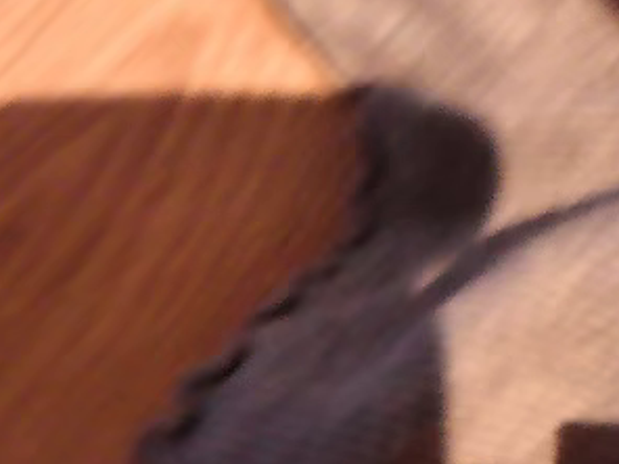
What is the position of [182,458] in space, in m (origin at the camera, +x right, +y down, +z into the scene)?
(-0.018, 0.032, 0.129)

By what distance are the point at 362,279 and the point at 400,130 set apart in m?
0.025

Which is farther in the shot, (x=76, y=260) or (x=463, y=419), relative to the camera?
(x=76, y=260)

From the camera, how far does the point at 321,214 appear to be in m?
0.173

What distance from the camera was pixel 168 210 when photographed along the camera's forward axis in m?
0.177

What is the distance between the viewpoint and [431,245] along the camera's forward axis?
15.3cm

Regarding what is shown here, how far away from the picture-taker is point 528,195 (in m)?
0.147

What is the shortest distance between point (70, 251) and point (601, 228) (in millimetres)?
97

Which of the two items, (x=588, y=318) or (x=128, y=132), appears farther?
(x=128, y=132)

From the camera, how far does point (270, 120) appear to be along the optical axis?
17.8 centimetres

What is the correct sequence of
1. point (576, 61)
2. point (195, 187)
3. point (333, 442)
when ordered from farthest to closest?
point (195, 187)
point (576, 61)
point (333, 442)

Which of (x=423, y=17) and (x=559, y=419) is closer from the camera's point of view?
(x=559, y=419)

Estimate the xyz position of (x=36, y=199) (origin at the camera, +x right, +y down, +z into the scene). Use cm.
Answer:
(-5.2, -0.6, 18.0)

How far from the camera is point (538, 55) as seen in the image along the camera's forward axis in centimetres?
14.6

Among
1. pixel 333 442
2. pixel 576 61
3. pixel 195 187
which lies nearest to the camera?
pixel 333 442

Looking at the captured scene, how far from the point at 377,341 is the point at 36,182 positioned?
82 mm

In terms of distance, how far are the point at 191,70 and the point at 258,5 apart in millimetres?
17

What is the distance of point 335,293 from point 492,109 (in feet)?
0.122

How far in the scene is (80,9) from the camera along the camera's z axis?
18.7cm

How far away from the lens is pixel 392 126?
0.156m

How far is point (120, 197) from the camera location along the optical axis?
0.178 metres

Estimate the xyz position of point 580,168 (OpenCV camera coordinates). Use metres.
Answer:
(0.041, -0.009, 0.145)

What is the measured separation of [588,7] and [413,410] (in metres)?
0.066
